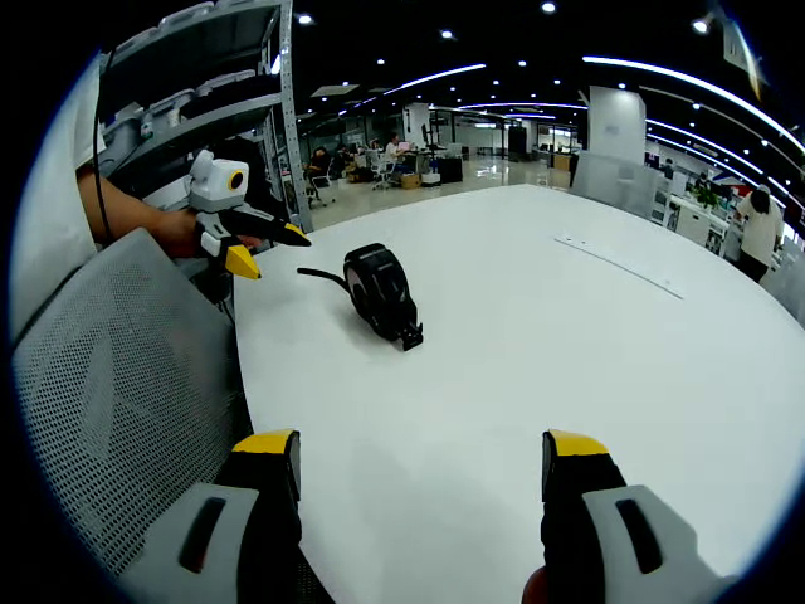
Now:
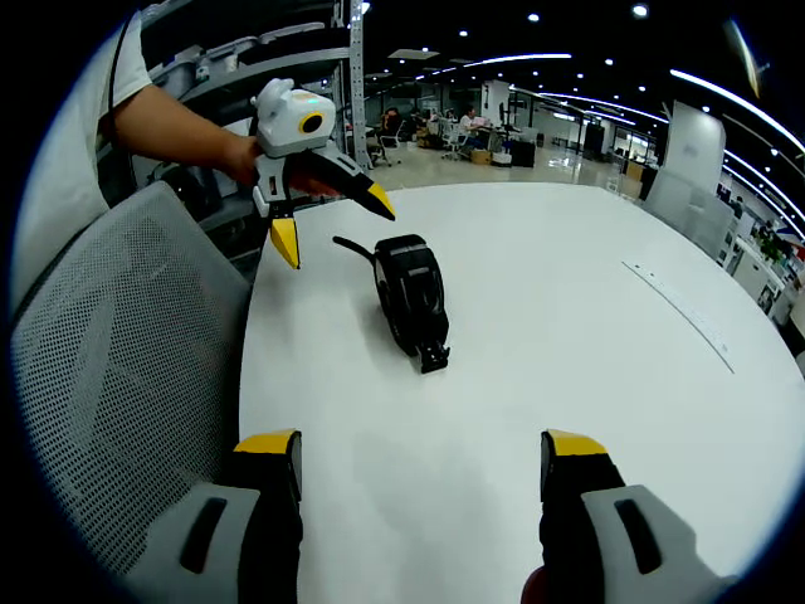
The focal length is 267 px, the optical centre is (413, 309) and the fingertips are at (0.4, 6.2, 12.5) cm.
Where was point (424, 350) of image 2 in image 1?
[402, 331]
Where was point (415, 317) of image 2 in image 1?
[389, 304]
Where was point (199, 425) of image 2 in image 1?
[210, 447]
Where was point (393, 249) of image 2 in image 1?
[361, 255]
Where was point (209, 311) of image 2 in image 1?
[201, 343]
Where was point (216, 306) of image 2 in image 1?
[206, 339]
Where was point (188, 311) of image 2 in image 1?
[181, 346]
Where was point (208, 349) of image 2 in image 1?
[206, 377]
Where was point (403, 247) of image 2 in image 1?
[368, 252]
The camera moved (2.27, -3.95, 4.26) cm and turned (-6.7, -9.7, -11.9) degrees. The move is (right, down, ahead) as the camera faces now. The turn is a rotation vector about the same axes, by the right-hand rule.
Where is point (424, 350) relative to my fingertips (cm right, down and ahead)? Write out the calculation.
In image 1: (402, 331)
Lens distortion: small
Corrected for the turn = (402, 331) rotated by (6.7, 9.7, 11.9) degrees = (446, 302)
Disparity in y = 302 − 350 = -48 px
Pixels from centre = 302 − 309 = -7 px
Depth = (focal length × move down − pixels from centre × move ahead) ÷ disparity = (267 × (-3.95) − (-7) × 4.26) ÷ (-48) = (-1054.65 − (-29.82)) ÷ (-48) = -1024.83 ÷ (-48) = 21.4 cm
Right of the camera = (x − centre x) × depth ÷ focal length = (424 − 413) × 21.4 ÷ 267 = 0.9 cm
Down from the camera = (y − centre y) × depth ÷ focal length = (350 − 309) × 21.4 ÷ 267 = 3.3 cm
Offset = (right, down, depth) − fingertips = (0.9, 3.3, 21.4) − (0.4, 6.2, 12.5) = (0.5, -2.9, 8.9) cm
Would closing now pinch that exact spot? no
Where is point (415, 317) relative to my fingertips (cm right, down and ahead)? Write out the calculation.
In image 1: (389, 304)
Lens distortion: small
Corrected for the turn = (389, 304) rotated by (6.7, 9.7, 11.9) degrees = (439, 273)
Disparity in y = 273 − 317 = -44 px
Pixels from centre = 273 − 309 = -36 px
Depth = (focal length × move down − pixels from centre × move ahead) ÷ disparity = (267 × (-3.95) − (-36) × 4.26) ÷ (-44) = (-1054.65 − (-153.36)) ÷ (-44) = -901.29 ÷ (-44) = 20.5 cm
Right of the camera = (x − centre x) × depth ÷ focal length = (415 − 413) × 20.5 ÷ 267 = 0.2 cm
Down from the camera = (y − centre y) × depth ÷ focal length = (317 − 309) × 20.5 ÷ 267 = 0.6 cm
Offset = (right, down, depth) − fingertips = (0.2, 0.6, 20.5) − (0.4, 6.2, 12.5) = (-0.2, -5.6, 8.0) cm
Would closing now pinch that exact spot? no
